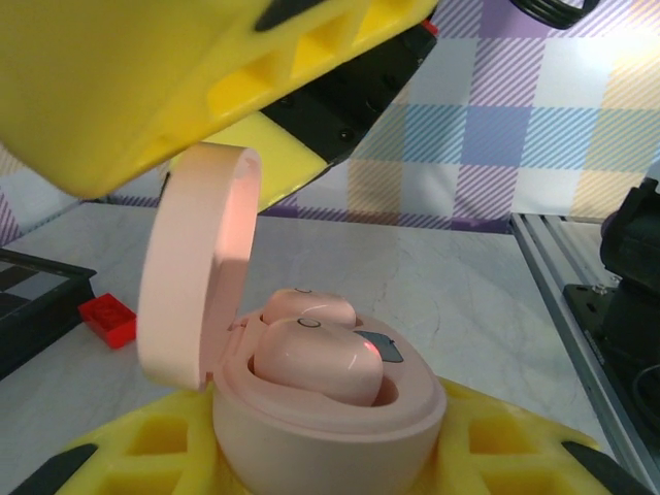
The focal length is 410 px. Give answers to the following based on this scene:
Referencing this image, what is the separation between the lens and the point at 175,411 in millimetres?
68

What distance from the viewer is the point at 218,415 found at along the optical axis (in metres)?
0.060

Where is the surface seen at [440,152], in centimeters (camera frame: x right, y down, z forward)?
(18.0, -15.0, 62.5)

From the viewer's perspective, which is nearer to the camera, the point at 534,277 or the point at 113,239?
the point at 534,277

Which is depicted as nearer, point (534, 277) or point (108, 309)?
point (108, 309)

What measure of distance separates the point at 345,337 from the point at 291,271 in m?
0.438

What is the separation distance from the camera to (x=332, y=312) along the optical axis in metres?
0.092

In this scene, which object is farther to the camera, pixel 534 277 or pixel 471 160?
pixel 471 160

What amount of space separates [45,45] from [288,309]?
0.207ft

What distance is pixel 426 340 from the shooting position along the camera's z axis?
15.15 inches

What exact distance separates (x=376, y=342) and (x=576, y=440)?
0.036m

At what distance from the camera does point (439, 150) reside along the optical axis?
24.58 inches

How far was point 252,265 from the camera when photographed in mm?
512

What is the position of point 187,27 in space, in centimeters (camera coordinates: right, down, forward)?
(-1.3, -2.0, 3.7)

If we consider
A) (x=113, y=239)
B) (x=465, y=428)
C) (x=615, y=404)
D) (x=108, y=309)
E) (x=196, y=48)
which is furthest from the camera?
(x=113, y=239)

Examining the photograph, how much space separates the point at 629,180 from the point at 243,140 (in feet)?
2.164

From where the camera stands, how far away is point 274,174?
0.146 meters

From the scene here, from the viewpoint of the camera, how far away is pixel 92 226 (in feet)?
2.031

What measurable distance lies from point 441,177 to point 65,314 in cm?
53.7

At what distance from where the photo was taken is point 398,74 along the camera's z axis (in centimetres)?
11.8

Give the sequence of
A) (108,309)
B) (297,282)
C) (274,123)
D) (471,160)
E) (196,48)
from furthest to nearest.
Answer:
(471,160), (297,282), (108,309), (274,123), (196,48)

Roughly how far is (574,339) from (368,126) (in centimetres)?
34.9

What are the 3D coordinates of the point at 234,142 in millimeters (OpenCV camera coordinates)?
(-32, -38, 144)
